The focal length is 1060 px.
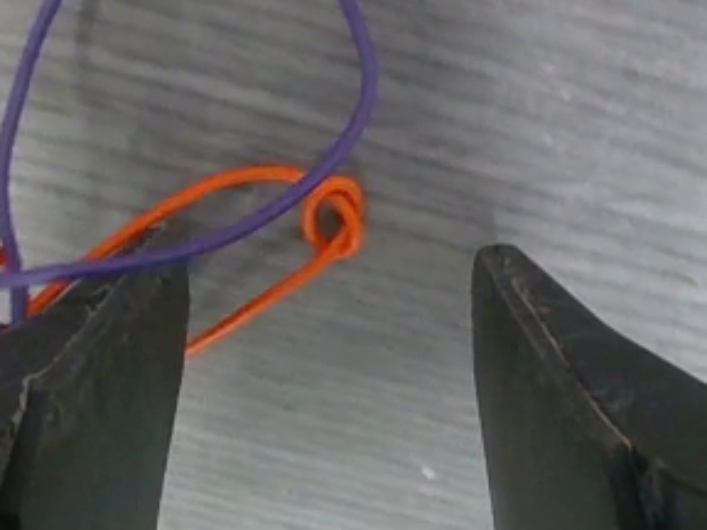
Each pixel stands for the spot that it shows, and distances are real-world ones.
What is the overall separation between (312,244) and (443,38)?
0.115 feet

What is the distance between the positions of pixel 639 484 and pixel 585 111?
8.5cm

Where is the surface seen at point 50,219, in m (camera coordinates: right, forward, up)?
(-0.043, 0.150, 0.007)

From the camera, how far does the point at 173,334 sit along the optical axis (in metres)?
0.139

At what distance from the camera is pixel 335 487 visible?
171 mm

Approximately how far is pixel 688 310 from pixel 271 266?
6.2 cm

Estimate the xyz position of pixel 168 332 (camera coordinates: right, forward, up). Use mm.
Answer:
(-23, 136, -8)

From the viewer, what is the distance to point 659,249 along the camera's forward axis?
15.6 centimetres

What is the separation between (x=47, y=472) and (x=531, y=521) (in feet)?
0.160

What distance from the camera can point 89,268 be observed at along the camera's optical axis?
13.6cm

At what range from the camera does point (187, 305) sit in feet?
0.494

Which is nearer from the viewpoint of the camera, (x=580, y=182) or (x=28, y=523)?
(x=28, y=523)

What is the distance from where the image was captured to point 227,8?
0.139 m

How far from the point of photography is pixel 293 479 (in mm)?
170

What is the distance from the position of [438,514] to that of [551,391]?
0.083 m

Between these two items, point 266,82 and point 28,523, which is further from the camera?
point 266,82

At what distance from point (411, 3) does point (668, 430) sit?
7.6 centimetres

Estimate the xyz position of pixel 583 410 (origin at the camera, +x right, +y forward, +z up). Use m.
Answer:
(0.019, 0.088, -0.012)

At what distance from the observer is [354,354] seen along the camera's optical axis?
6.35 inches

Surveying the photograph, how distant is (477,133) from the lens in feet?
0.485
